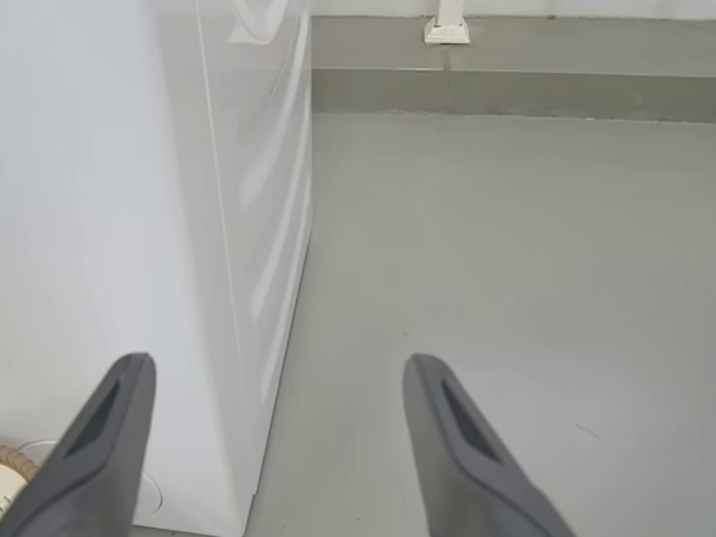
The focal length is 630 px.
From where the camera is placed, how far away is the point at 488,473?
8.5 cm

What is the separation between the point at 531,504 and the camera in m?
0.08

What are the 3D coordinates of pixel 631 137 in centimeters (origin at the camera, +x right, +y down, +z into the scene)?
(40.6, -19.7, 104.1)

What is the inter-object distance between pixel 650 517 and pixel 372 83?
0.77 meters

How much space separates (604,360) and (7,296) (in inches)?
22.38

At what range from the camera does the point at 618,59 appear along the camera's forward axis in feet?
3.57

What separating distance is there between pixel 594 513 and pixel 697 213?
50.2cm

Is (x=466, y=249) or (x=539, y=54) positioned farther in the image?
(x=539, y=54)

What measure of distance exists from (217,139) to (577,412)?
45.5 centimetres

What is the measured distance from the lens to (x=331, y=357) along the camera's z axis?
65.3 centimetres

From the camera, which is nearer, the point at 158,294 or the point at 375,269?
the point at 158,294

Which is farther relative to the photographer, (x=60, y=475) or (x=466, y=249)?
(x=466, y=249)

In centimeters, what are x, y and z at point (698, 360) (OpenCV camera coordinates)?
(33.6, 9.4, 67.7)

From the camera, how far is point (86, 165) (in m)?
0.26

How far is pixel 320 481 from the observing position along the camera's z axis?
53.5 centimetres

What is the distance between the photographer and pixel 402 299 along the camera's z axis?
73.2 cm

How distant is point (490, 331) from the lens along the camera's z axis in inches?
27.46

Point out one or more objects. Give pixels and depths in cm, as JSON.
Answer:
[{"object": "washing machine", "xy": [55, 133], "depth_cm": 24.6}]
